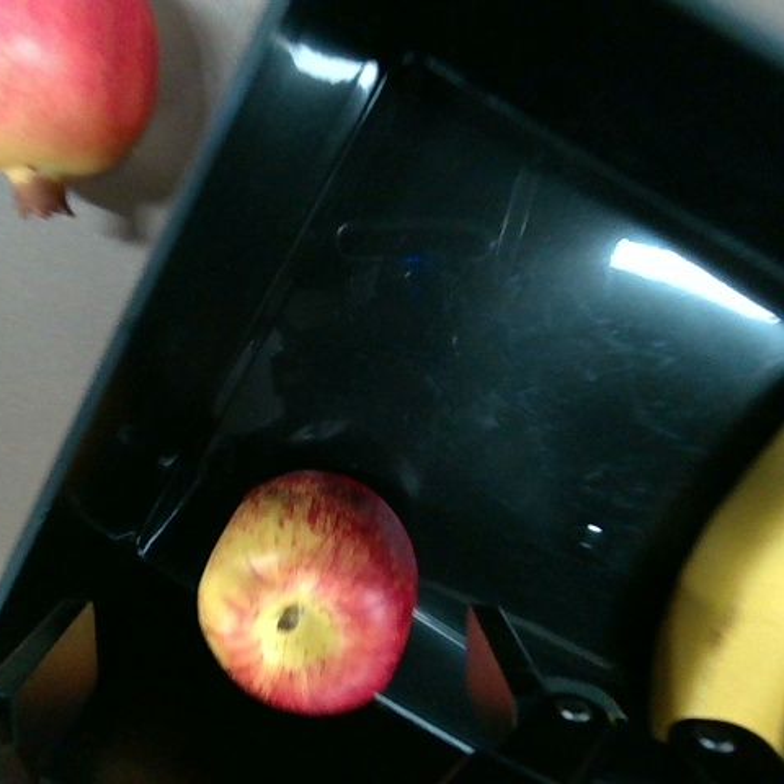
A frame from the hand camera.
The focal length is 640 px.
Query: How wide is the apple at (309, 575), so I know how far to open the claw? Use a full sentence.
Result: The apple at (309, 575) has a width of 6.5 centimeters.
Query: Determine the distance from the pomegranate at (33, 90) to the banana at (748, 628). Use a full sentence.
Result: Taking depth into account, the pomegranate at (33, 90) and the banana at (748, 628) are 26.0 centimeters apart.
